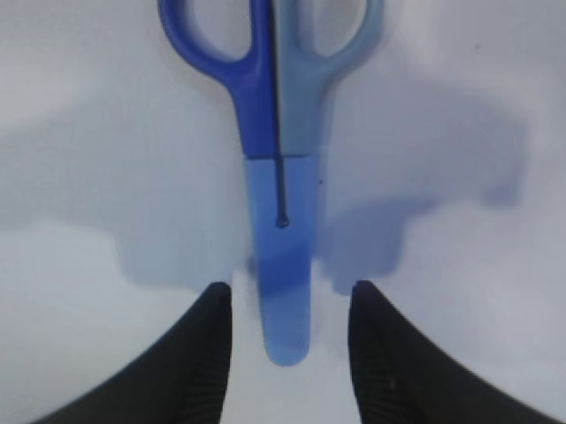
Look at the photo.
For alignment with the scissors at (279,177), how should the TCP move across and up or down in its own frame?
4 mm to the left, 37 mm up
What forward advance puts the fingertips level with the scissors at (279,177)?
9 mm
